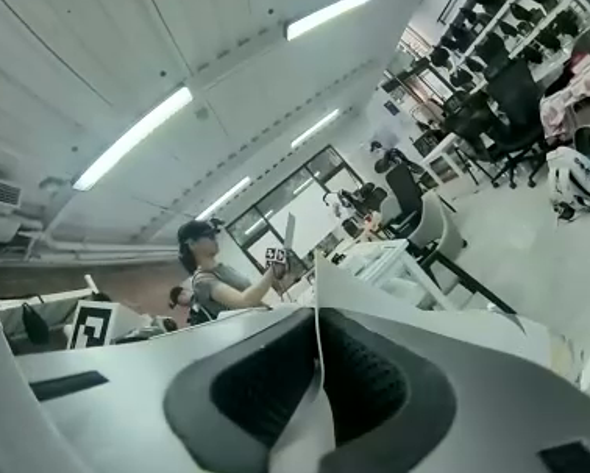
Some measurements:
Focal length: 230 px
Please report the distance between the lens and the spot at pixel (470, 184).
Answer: Approximately 282.7 cm
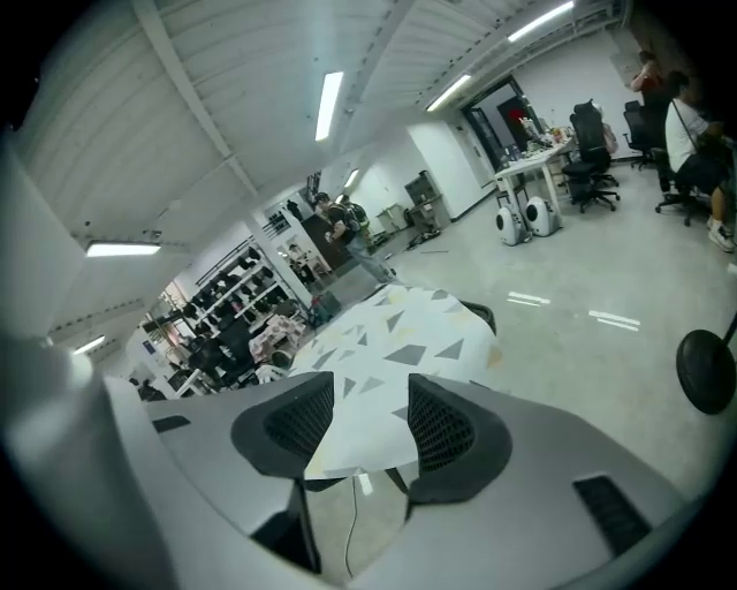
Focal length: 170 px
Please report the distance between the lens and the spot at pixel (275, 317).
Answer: Approximately 191.4 cm
